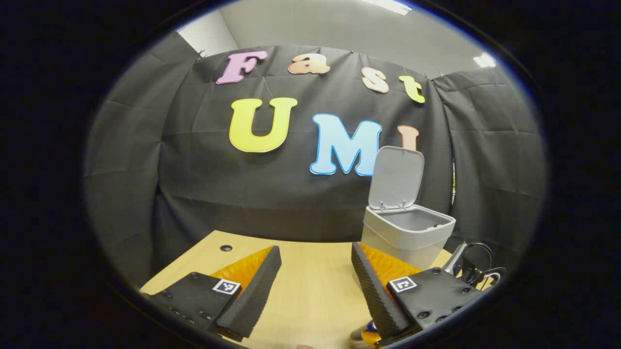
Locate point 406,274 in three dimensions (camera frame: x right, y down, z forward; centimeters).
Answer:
(6.4, 7.2, 6.6)

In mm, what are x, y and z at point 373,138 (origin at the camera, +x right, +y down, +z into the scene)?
(361, -246, 797)

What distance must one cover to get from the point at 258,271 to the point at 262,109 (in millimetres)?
847

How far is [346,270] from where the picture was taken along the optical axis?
0.468m

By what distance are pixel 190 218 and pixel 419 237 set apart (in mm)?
1031

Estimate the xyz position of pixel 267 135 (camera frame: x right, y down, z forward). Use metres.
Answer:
(-0.211, -0.237, 0.734)

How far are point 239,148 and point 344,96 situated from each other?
685 mm

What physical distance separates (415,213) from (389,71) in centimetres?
117.1

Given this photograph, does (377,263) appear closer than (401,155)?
Yes

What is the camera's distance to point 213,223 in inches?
27.40

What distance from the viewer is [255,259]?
108 mm

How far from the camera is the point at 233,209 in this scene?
70.0 cm

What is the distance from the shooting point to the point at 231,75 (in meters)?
0.716

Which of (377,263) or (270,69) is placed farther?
(270,69)

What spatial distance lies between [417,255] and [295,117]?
833mm

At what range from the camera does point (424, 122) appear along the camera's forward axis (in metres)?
0.868

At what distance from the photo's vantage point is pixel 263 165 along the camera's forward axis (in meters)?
0.711

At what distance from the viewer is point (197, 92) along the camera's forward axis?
0.664 m

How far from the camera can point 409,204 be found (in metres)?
0.493

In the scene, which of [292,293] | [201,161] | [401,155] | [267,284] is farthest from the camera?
[201,161]

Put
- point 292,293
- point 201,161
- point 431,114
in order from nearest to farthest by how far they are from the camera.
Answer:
1. point 292,293
2. point 201,161
3. point 431,114

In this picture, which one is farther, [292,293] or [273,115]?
[273,115]

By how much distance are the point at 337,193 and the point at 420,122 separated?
2.916 feet
